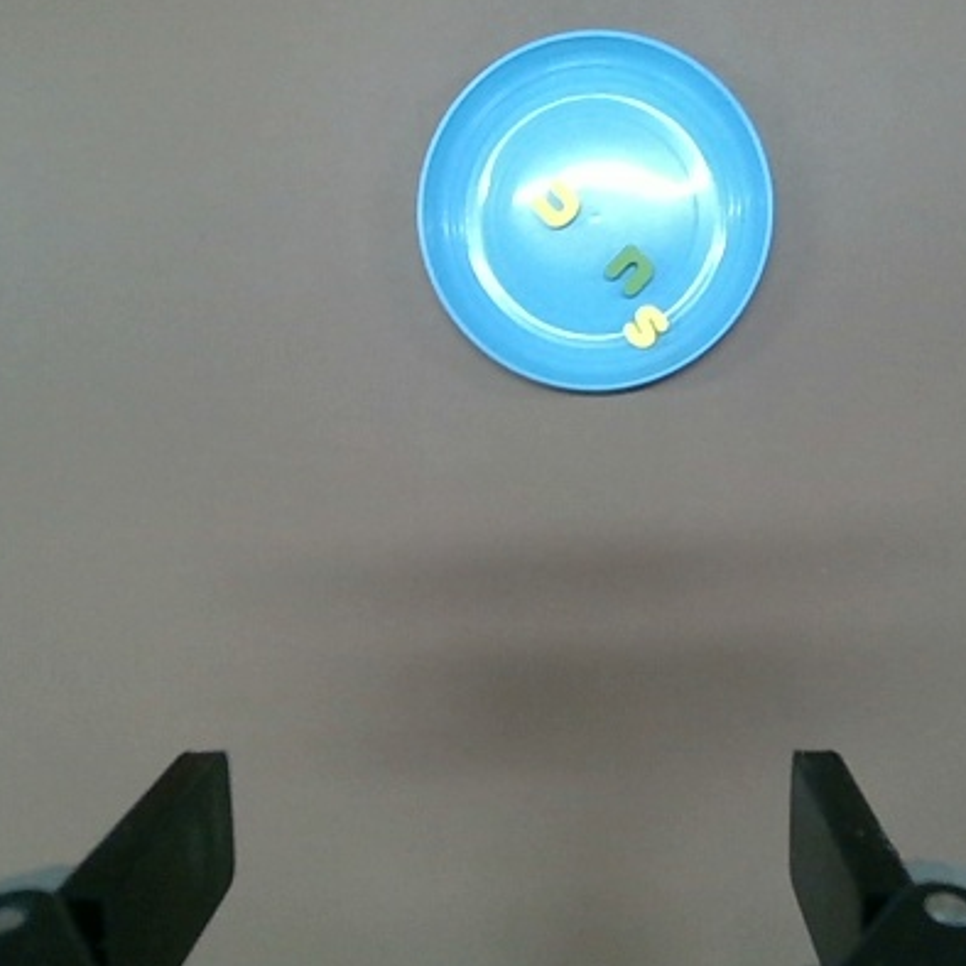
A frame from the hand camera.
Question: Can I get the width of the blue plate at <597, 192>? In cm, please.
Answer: Just about 19.7 centimetres.

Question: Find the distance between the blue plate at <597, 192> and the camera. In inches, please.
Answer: Looks like 21.4 inches.

